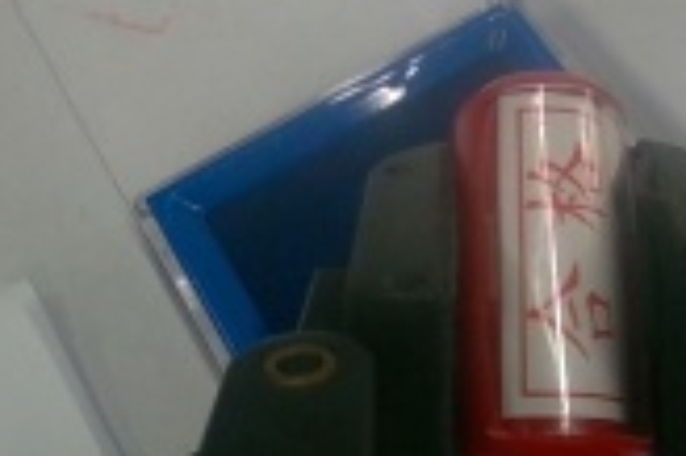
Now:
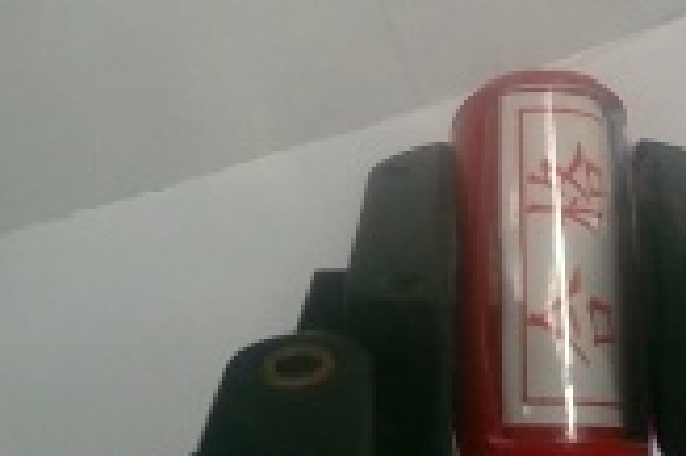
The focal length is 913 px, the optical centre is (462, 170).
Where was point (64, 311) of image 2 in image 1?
out of view
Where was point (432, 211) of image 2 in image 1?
on the gripper
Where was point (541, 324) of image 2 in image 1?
moved
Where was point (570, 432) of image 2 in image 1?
moved
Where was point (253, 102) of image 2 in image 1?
out of view
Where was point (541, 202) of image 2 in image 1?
moved
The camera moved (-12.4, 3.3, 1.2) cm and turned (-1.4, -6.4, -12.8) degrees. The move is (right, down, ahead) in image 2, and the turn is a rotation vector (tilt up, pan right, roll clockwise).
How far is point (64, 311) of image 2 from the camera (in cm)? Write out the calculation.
Match in image 1: out of view, so can't triangulate
Depth by eye ≈ 15.3 cm
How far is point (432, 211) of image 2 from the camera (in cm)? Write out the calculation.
Match in image 1: it moves with the camera, so can't triangulate
Depth by eye ≈ 9.1 cm
